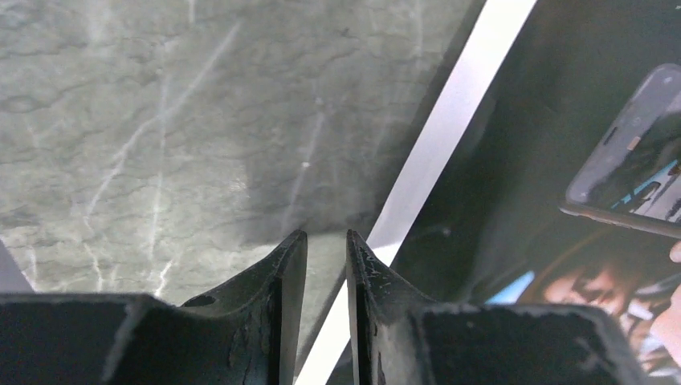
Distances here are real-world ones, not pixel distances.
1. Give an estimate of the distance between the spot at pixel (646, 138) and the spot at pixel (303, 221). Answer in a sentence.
The 3D distance between the spot at pixel (646, 138) and the spot at pixel (303, 221) comes to 15.0 centimeters.
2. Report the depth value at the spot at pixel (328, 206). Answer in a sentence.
The spot at pixel (328, 206) has a depth from the camera of 14.7 centimeters.
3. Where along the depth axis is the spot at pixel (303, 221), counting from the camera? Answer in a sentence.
In camera coordinates, the spot at pixel (303, 221) has a depth of 14.9 centimeters.
